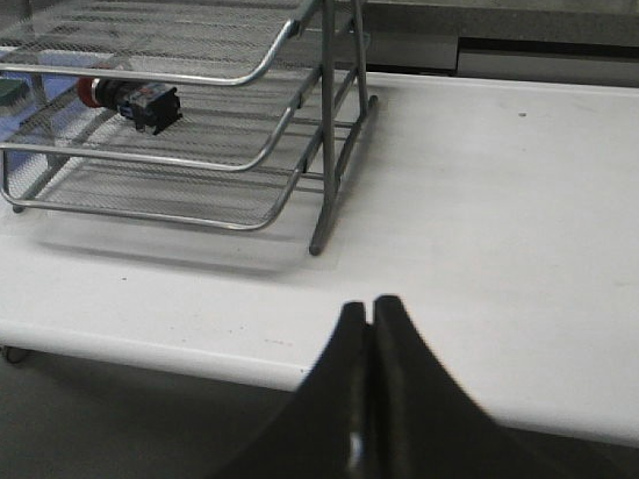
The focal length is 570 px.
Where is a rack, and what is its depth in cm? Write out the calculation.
Location: (238, 14)
Edges: (31, 87), (366, 87)
Apparent size = 366 - 31 = 335 px
True size: about 31.5 cm
Depth = focal length * true size / apparent size = 570 * 31.5 / 335 = 53.6 cm
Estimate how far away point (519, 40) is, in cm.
70.8
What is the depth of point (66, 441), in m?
1.161
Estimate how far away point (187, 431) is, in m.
1.169
